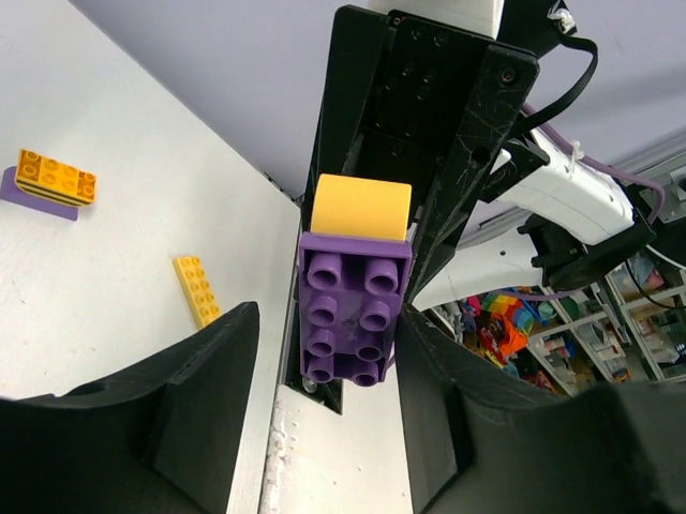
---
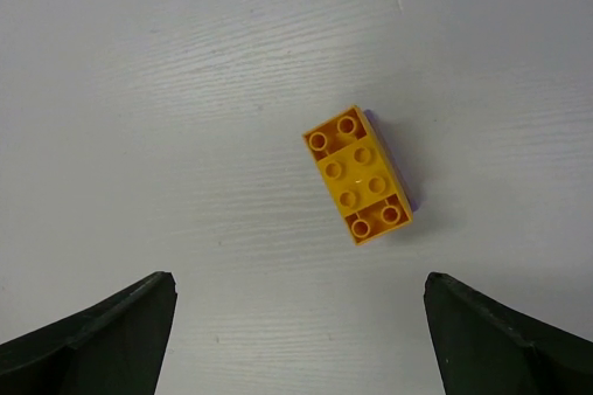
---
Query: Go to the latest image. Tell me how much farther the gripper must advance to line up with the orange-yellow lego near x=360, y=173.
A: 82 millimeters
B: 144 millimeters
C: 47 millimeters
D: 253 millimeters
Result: A
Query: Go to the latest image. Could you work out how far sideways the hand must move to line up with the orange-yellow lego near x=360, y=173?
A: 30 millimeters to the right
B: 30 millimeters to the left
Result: A
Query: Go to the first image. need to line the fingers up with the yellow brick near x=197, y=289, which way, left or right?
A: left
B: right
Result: A
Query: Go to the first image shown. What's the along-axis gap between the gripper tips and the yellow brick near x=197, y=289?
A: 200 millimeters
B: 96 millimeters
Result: A
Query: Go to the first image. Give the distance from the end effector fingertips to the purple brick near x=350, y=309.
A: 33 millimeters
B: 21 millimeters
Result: B
